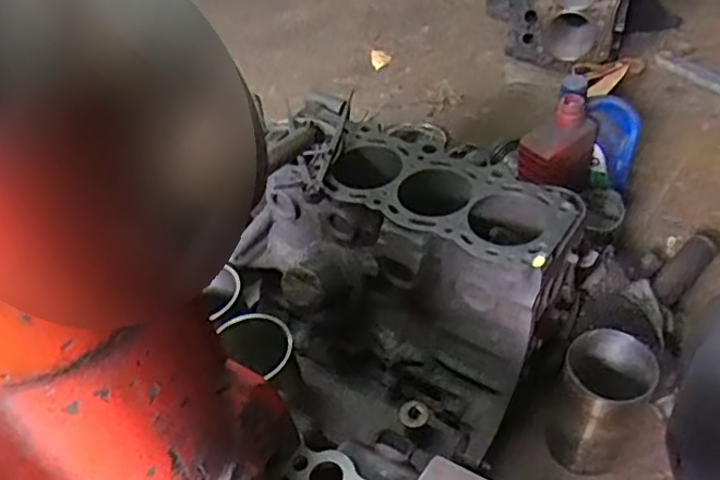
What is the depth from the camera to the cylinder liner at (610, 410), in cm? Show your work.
Edges: (624, 332), (576, 474)
Real size across the line of sight: about 17.5 cm
Size in the image = sqrt((624 - 576)^2 + (474 - 332)^2) = 150 px
Focal length: about 650 px
Distance = focal length * real size / size in the image = 650 * 17.5 / 150 = 75.8 cm
